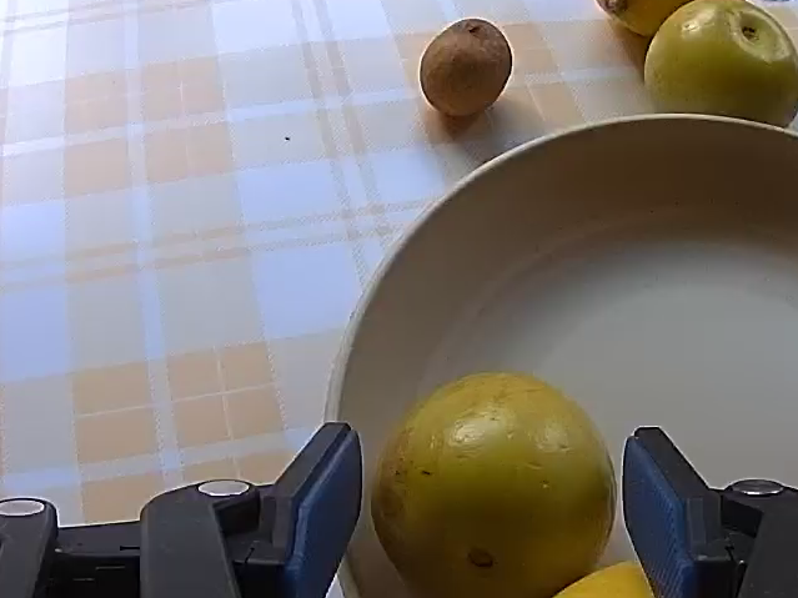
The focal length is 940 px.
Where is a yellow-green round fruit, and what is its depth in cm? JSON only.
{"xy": [491, 475], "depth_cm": 15.4}
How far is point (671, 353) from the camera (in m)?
0.24
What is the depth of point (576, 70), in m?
0.31
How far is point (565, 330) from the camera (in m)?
0.24
